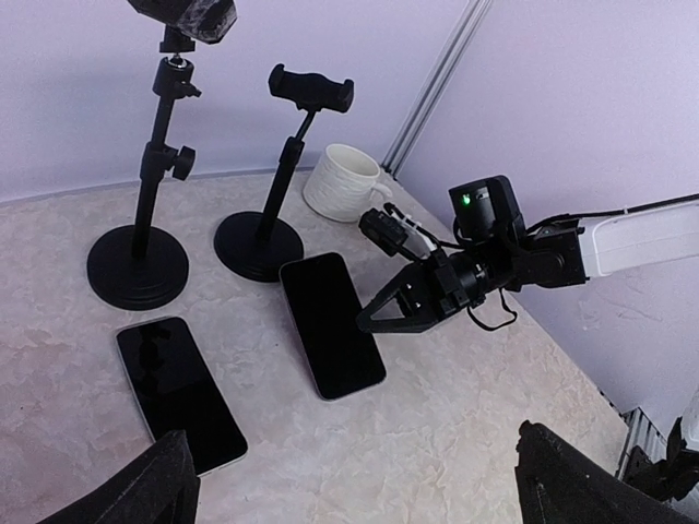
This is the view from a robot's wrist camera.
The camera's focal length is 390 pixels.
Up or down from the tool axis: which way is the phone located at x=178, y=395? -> Shift down.
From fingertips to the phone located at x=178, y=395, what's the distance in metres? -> The phone located at x=178, y=395 is 0.248 meters away.
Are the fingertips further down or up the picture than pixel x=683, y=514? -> In the picture, the fingertips appear further up.
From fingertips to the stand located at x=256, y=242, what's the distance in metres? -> The stand located at x=256, y=242 is 0.384 meters away.
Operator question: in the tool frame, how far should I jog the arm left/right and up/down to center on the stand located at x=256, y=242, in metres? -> Move 0.112 meters to the left and 0.091 meters down.
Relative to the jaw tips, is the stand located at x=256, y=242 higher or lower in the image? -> The stand located at x=256, y=242 is higher in the image.
